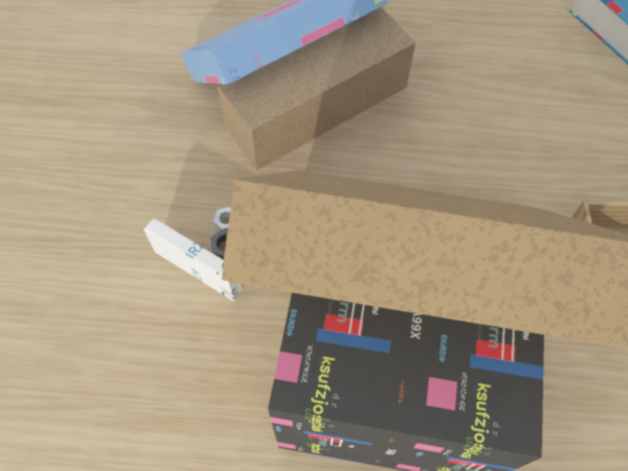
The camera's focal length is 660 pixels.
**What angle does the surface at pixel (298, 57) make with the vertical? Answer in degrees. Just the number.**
90

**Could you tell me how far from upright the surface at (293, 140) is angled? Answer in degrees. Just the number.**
0

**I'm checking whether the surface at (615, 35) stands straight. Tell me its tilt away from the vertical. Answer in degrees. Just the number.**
0

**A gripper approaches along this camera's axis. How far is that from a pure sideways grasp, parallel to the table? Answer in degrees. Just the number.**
64

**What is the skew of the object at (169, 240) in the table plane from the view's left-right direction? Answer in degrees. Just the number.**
33

